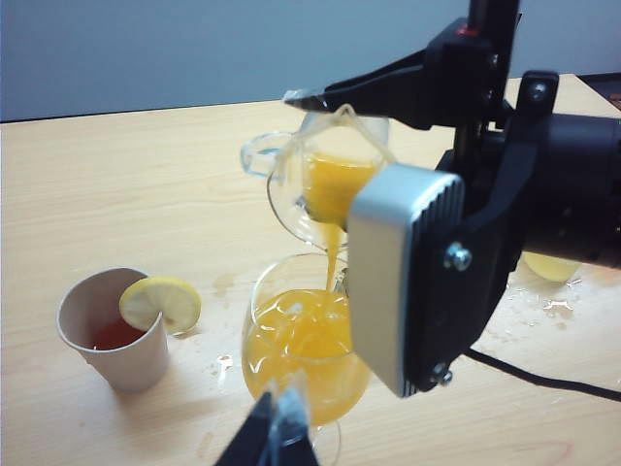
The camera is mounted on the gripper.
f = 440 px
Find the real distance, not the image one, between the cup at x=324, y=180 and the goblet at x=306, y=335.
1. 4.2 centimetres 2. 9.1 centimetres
2
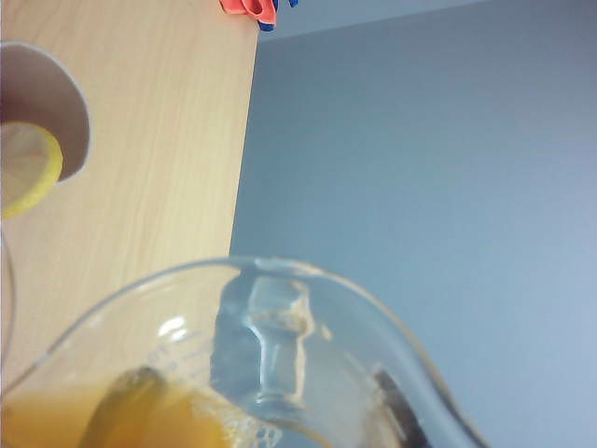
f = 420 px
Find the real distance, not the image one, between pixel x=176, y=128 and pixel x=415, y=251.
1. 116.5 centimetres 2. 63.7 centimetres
1
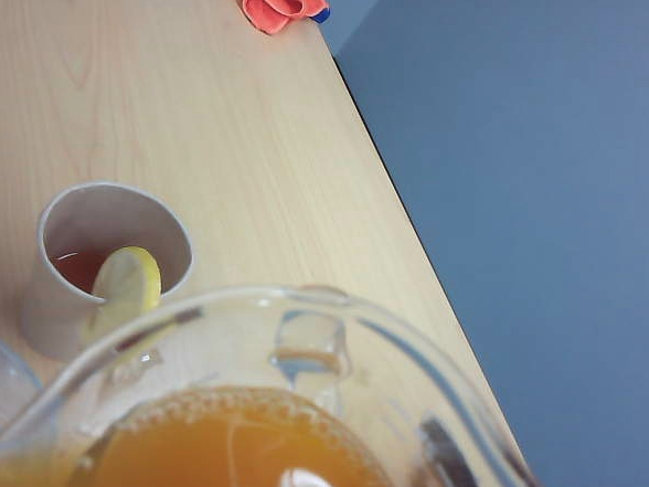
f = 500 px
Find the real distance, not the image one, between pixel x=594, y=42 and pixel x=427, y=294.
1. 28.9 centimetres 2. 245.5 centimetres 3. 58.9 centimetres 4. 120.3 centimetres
4
